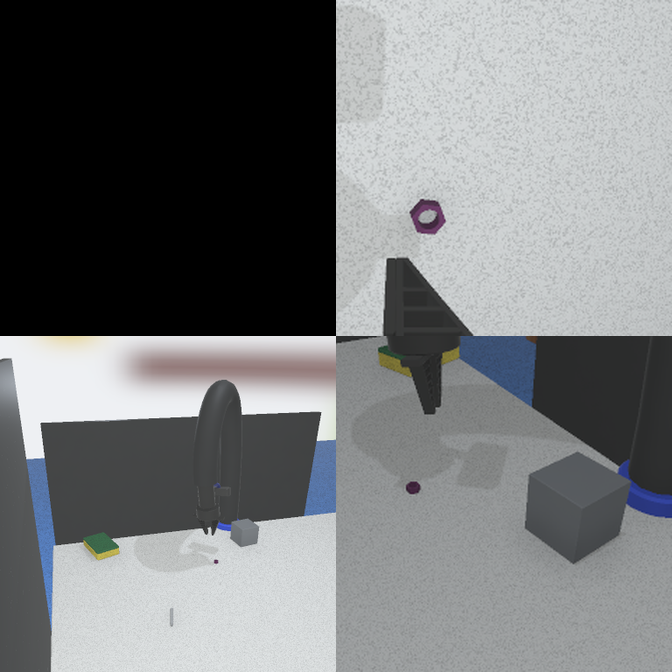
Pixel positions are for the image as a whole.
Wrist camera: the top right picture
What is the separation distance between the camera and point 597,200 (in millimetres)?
219

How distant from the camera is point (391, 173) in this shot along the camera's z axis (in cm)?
18.4

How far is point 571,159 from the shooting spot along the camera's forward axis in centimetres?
20.8

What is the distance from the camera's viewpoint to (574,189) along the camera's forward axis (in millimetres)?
213

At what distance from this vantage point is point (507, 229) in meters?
0.208

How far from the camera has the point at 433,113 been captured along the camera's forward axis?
182mm

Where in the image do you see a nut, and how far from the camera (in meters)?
(430, 225), 0.192 meters

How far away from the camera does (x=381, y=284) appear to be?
0.197 m

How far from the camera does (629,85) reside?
0.682 feet
